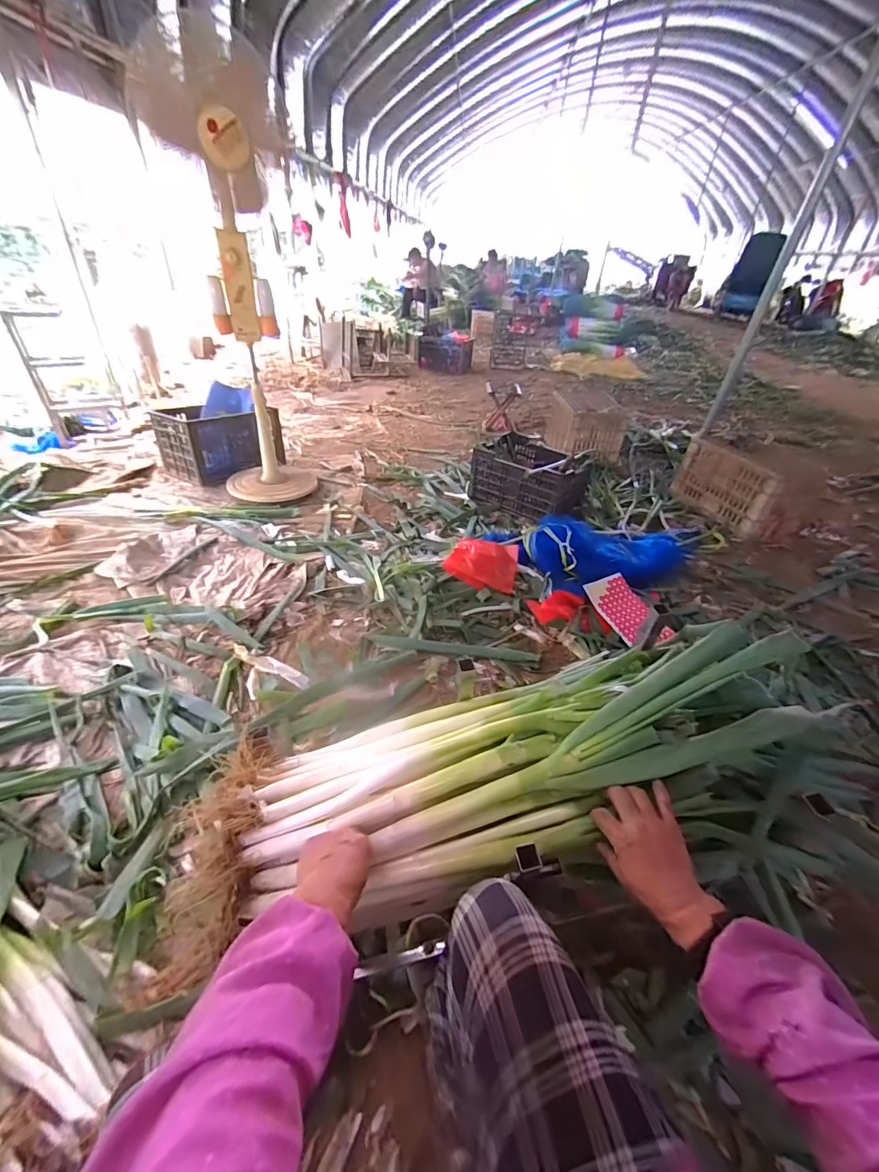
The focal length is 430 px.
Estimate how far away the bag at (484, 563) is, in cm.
158.5
